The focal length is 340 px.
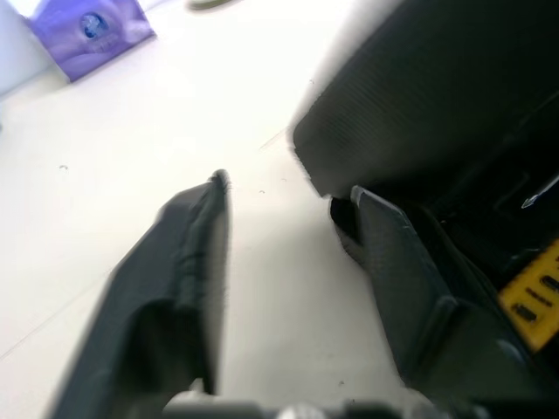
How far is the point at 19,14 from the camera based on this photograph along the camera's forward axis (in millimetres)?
375

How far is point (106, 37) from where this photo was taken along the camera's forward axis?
42.1cm

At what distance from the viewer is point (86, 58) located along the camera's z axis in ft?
1.377

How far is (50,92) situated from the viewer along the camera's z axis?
44.4cm

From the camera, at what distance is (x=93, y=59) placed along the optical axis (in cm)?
42.5

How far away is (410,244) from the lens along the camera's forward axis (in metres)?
0.065

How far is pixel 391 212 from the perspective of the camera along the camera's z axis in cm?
7.3

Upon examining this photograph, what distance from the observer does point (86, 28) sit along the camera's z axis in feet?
1.330
